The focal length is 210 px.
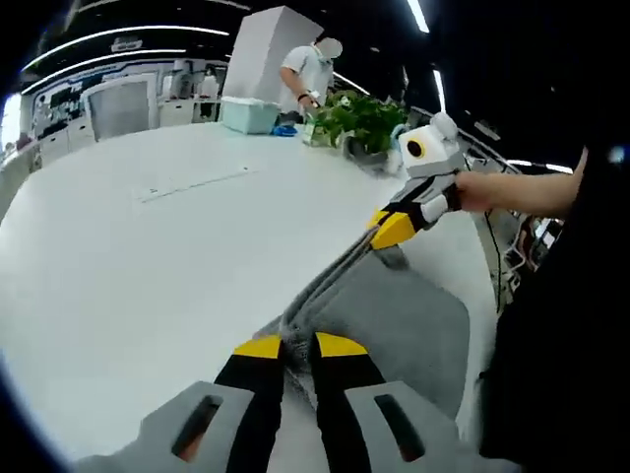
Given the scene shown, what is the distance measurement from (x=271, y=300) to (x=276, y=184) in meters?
0.258

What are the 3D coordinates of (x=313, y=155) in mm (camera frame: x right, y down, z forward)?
(23, -275, 638)

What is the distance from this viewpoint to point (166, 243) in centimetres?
20.3

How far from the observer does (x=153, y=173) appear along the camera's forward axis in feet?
1.041

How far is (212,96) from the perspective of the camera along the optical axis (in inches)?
88.80

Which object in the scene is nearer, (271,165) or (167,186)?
(167,186)

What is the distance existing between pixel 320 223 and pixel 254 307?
0.584 feet

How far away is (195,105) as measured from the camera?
1873 mm

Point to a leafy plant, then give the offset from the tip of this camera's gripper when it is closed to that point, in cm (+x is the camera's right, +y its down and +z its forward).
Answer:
[359, 120], offset (19.2, -47.5, 51.5)

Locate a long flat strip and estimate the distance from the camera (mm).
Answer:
(192, 182), 322 mm

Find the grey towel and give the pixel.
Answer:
[394, 315]

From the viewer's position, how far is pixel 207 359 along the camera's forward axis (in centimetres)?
12.7

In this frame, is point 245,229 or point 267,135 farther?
point 267,135

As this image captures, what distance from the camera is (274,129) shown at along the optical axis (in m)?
0.765

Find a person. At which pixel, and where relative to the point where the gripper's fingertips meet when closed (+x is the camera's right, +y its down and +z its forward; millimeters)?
[307,74], offset (11, -1277, 1065)

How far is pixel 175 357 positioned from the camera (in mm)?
119

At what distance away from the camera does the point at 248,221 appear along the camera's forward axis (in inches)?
10.89

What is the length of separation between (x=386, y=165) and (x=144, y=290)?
0.794 metres

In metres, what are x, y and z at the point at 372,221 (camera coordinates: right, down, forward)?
(0.076, -0.022, 0.231)

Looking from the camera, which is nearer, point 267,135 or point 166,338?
point 166,338

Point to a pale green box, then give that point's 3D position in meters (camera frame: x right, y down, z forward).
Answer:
(248,114), at (-0.208, -0.451, 0.634)

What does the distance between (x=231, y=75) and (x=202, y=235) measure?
3916 millimetres
